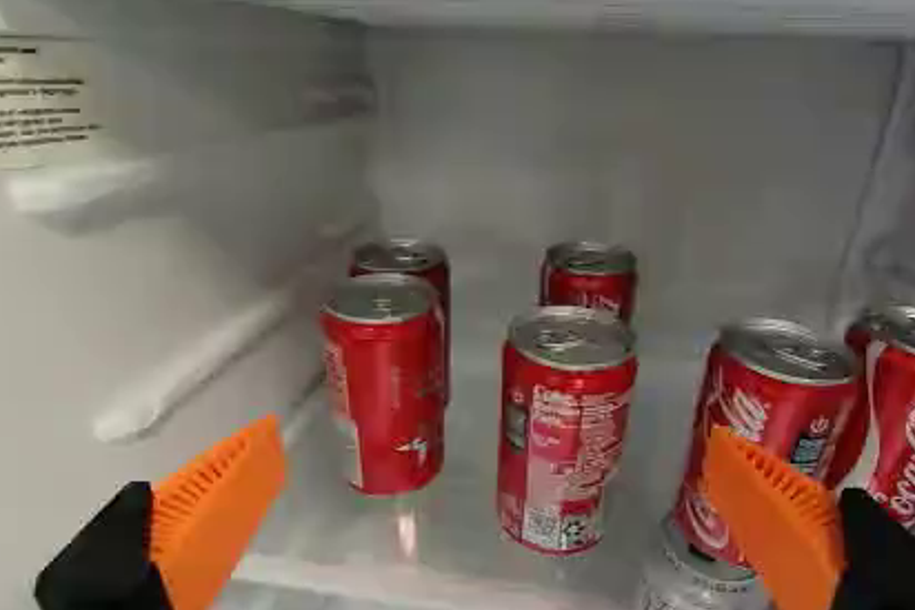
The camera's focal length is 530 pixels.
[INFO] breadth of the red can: 5.2 centimetres
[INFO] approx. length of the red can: 11.2 centimetres
